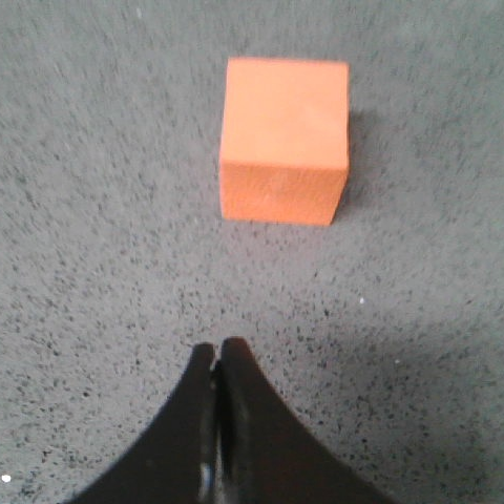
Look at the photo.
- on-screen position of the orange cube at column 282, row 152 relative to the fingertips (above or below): above
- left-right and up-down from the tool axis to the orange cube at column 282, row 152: right by 1.0 in, up by 1.0 in
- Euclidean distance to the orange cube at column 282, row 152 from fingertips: 5.4 in
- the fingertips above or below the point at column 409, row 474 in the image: above
